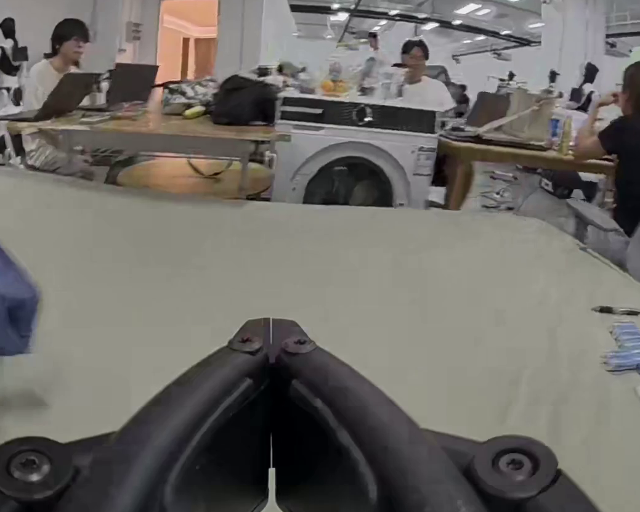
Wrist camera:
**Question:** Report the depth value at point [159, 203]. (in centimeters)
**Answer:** It's roughly 83.5 cm from the lens.

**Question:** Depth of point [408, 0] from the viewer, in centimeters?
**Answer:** It's 650.5 cm away.

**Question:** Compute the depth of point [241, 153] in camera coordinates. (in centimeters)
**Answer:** That's 121.3 cm.

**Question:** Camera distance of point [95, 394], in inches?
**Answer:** I'd say 12.1 in.

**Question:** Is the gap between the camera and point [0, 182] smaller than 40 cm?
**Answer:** No

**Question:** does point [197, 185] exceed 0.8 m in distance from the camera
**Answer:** Yes

